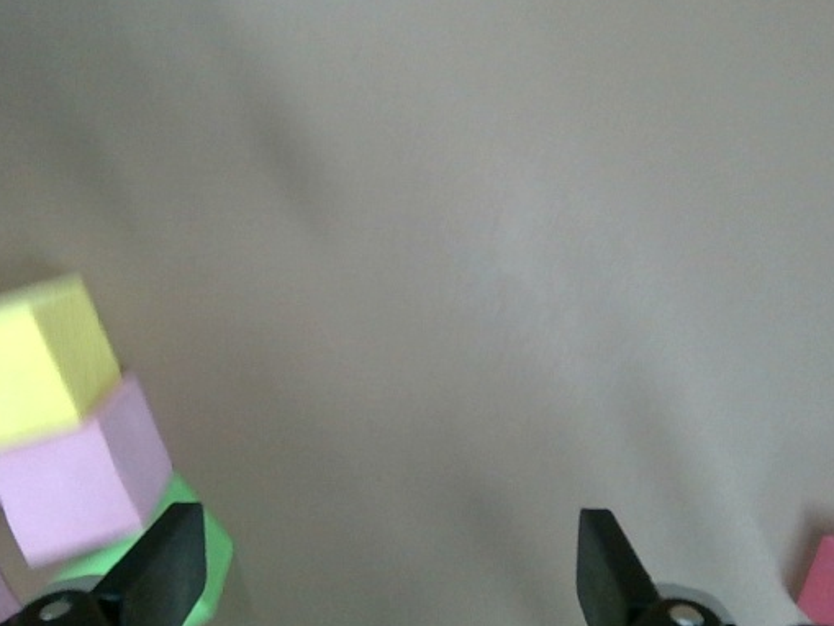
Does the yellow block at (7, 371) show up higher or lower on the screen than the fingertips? In the picture, the yellow block at (7, 371) appears higher than the fingertips.
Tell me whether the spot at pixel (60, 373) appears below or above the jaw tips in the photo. In the photo, the spot at pixel (60, 373) is above the jaw tips.
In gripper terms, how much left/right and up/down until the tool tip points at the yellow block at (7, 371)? The offset is 18.3 cm to the left and 1.9 cm up.
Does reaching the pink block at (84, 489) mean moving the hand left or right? Looks like left.
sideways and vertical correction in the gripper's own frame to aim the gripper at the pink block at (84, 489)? The alignment correction needed for the pink block at (84, 489) in the tool frame is 15.9 cm to the left and 4.2 cm down.
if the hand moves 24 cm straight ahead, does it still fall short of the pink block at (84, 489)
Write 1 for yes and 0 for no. 0
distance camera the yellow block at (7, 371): It's 28.5 cm away.
